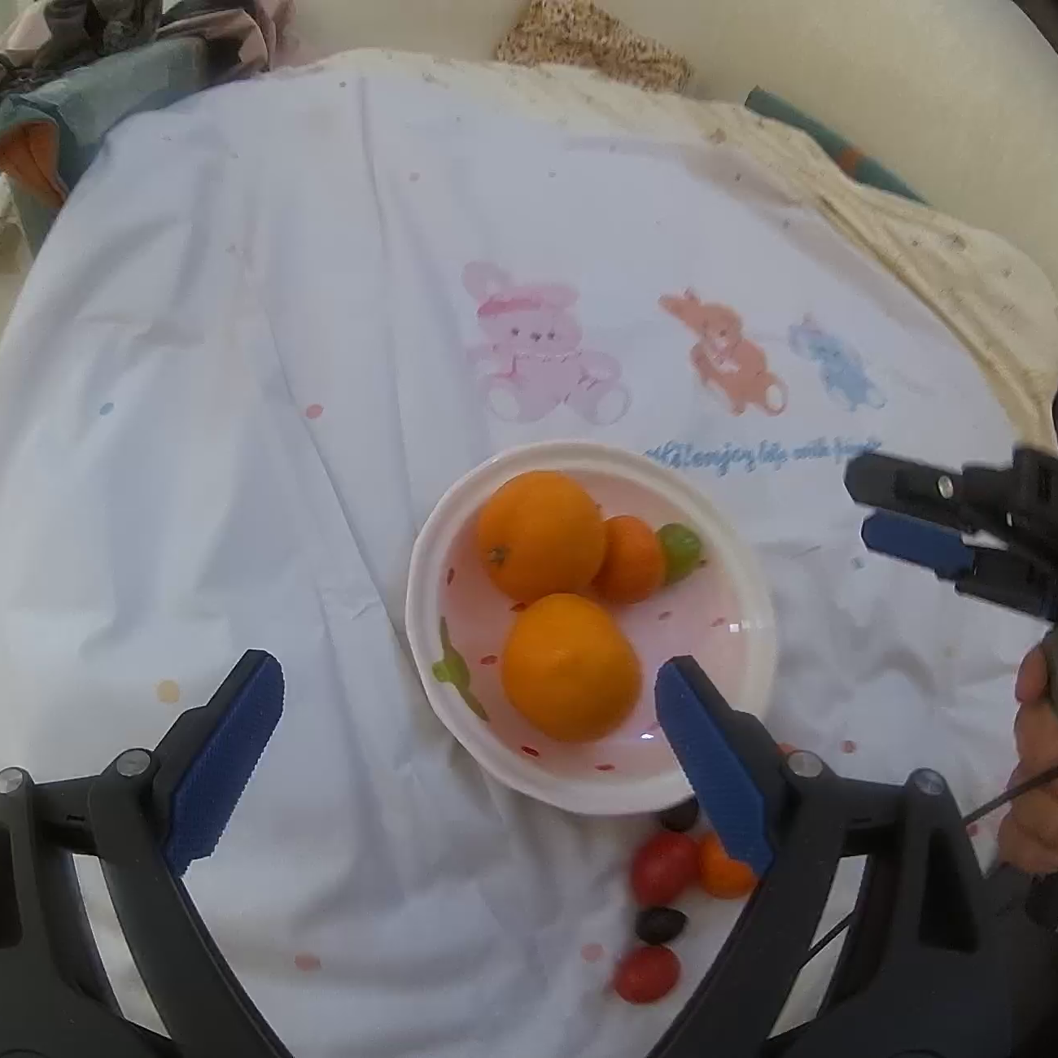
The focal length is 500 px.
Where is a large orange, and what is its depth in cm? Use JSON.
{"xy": [570, 670], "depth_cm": 18.1}
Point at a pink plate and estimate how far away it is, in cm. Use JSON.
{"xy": [715, 615], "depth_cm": 25.6}
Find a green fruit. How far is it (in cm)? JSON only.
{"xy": [684, 548], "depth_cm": 25.2}
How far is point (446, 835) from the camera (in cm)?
17.9
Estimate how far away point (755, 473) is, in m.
0.31
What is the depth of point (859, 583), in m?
0.28
